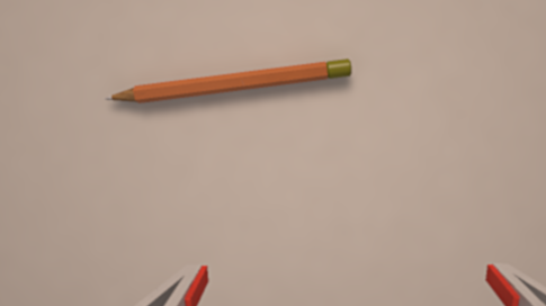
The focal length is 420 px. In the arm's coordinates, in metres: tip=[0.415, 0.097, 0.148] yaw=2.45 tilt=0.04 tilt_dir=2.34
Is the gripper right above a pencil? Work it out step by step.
Pencil: pixel (235, 81)
Where the gripper would land: (325, 175)
Offset right in the image ≈ -0.045 m
Offset up in the image ≈ 0.051 m
Image right, in the arm's axes = (cos(yaw), sin(yaw)) = (cos(2.45), sin(2.45)) = (-0.770, 0.638)
Image up, in the arm's axes = (-sin(yaw), cos(yaw)) = (-0.638, -0.770)
Move = offset right × image right + offset up × image up = -0.045 × (-0.770, 0.638) + 0.051 × (-0.638, -0.770) = (0.002, -0.068) m
New position = tip + move = (0.415, 0.097) + (0.002, -0.068) = (0.417, 0.029) m
Length of the move = √(0.002² + (-0.068)²) = 0.068 m
Lined up (within 0.02 m)? 0.068 ≥ 0.02, so no
